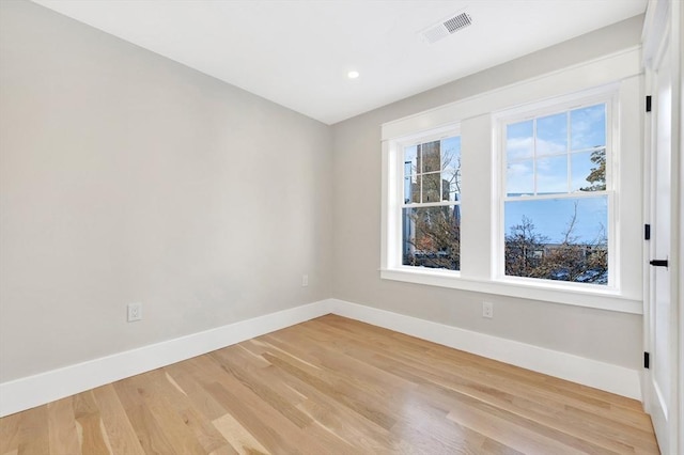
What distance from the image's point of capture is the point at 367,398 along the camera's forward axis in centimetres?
191

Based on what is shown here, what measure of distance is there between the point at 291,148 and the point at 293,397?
2550 mm

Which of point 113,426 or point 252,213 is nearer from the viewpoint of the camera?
point 113,426

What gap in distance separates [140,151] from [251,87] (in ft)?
3.99

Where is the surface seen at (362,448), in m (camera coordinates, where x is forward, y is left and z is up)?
(1.47, -0.11, -1.11)

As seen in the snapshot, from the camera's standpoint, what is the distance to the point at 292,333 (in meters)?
3.09

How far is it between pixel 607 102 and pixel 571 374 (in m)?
2.01

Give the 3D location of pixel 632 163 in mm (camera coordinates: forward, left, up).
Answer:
(1915, -1906, 418)

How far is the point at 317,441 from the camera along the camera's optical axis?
152 cm

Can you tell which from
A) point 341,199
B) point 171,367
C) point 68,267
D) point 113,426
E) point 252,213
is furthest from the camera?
point 341,199

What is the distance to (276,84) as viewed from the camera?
112 inches

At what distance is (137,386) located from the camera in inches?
80.2

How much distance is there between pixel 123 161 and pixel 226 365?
1763 millimetres

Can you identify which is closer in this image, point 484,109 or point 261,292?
point 484,109

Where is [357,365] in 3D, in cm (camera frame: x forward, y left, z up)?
(238, -13, -113)

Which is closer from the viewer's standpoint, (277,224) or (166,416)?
(166,416)

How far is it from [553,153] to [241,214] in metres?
2.83

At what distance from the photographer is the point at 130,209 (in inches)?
87.0

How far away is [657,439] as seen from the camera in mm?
1507

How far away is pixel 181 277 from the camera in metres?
2.49

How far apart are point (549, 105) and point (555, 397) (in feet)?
7.11

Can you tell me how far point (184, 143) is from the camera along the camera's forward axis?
2.51 metres

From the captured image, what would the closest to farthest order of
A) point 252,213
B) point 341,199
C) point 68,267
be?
point 68,267 < point 252,213 < point 341,199
